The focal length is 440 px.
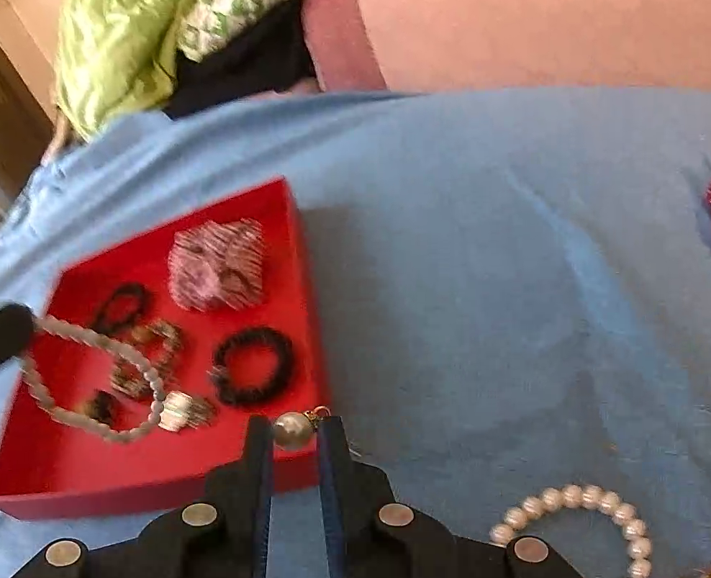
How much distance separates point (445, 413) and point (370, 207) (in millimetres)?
183

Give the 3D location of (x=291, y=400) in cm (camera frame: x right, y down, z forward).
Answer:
(-3.4, 6.0, 23.3)

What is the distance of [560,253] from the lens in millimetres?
254

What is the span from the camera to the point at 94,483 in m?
0.219

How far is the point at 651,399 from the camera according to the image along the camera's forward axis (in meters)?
0.174

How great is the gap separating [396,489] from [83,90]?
0.722 meters

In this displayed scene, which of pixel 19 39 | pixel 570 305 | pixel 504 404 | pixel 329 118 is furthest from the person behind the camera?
pixel 19 39

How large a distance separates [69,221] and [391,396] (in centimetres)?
47.3

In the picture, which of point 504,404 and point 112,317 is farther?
point 112,317

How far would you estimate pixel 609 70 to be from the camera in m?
0.399

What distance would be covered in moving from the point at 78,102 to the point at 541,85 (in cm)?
68.1

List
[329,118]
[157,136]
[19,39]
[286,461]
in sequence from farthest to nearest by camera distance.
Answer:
[19,39], [157,136], [329,118], [286,461]

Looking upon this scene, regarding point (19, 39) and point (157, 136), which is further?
point (19, 39)

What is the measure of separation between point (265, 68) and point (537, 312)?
52.9cm

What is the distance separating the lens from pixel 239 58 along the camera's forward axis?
0.563 meters

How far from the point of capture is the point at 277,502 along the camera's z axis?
19.4 centimetres

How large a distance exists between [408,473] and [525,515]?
5.8cm

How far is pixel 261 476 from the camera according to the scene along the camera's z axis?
0.281 feet

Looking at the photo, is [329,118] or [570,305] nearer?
[570,305]

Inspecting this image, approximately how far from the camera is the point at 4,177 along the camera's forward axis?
842 mm

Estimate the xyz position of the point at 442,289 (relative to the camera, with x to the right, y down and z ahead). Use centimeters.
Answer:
(5.2, 0.0, 26.2)

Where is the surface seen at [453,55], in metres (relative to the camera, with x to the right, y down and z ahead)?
(0.122, -0.269, 0.456)

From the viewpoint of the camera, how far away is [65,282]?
0.349 meters
